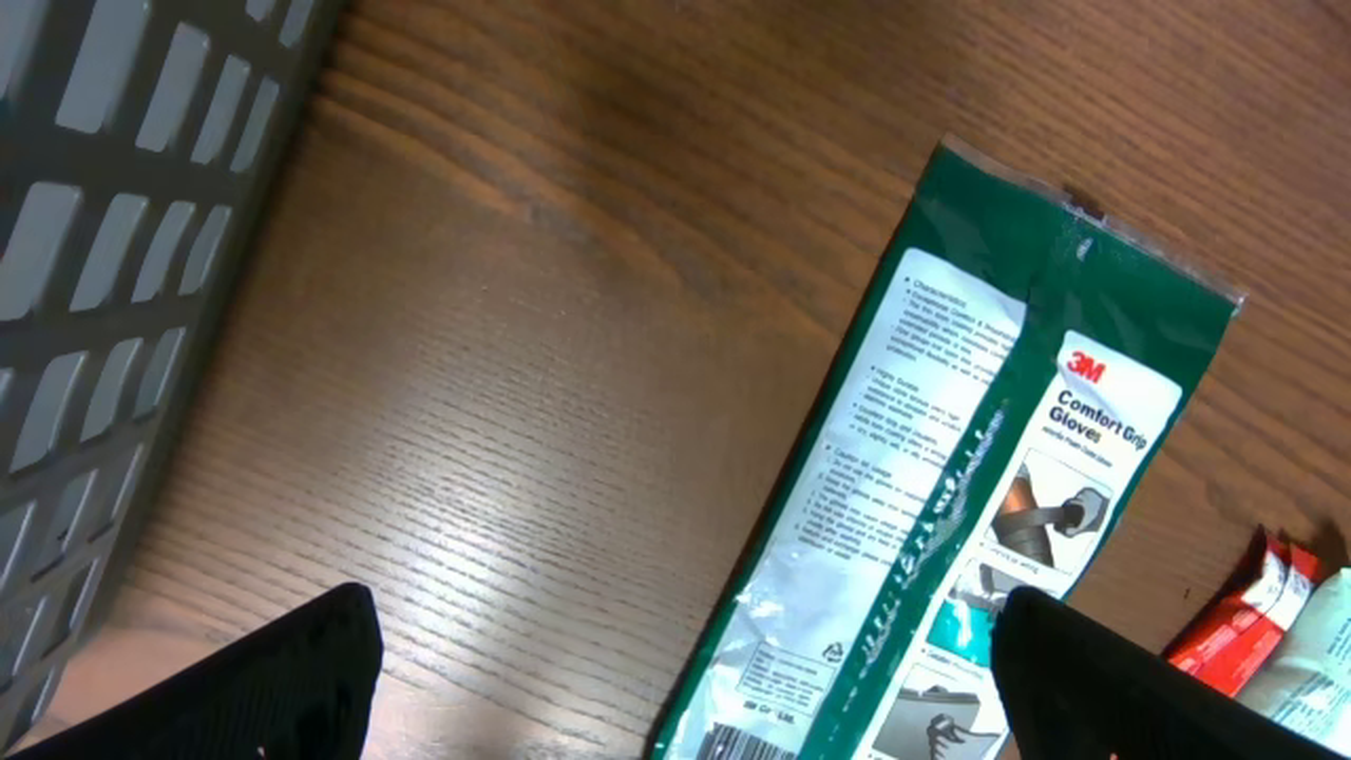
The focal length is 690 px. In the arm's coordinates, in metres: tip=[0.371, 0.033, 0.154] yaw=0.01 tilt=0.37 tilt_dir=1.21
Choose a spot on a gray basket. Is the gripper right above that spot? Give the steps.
Gray basket: at (153, 85)
Spot straight below the gripper: (617, 425)
Gap right in the picture ≈ -0.097 m
Gap up in the picture ≈ 0.087 m
Picture right, in the arm's axes = (cos(yaw), sin(yaw)) = (cos(0.01), sin(0.01)) = (1.000, 0.010)
Picture up, in the arm's axes = (-sin(yaw), cos(yaw)) = (-0.010, 1.000)
Move = gap right × picture right + gap up × picture up = -0.097 × (1.000, 0.010) + 0.087 × (-0.010, 1.000) = (-0.098, 0.086) m
Target = tip + move = (0.371, 0.033) + (-0.098, 0.086) = (0.273, 0.119) m
Distance to move = √((-0.098)² + 0.086²) = 0.130 m
Lined up (within 0.02 m)? 0.130 ≥ 0.02, so no
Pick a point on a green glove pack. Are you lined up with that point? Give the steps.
Green glove pack: at (1035, 336)
Spot straight below the gripper: (617, 425)
Gap right in the picture ≈ 0.153 m
Gap up in the picture ≈ 0.034 m
Picture right, in the arm's axes = (cos(yaw), sin(yaw)) = (cos(0.01), sin(0.01)) = (1.000, 0.010)
Picture up, in the arm's axes = (-sin(yaw), cos(yaw)) = (-0.010, 1.000)
Move = gap right × picture right + gap up × picture up = 0.153 × (1.000, 0.010) + 0.034 × (-0.010, 1.000) = (0.153, 0.036) m
Target = tip + move = (0.371, 0.033) + (0.153, 0.036) = (0.524, 0.069) m
Distance to move = √(0.153² + 0.036²) = 0.157 m
Lined up (within 0.02 m)? 0.157 ≥ 0.02, so no
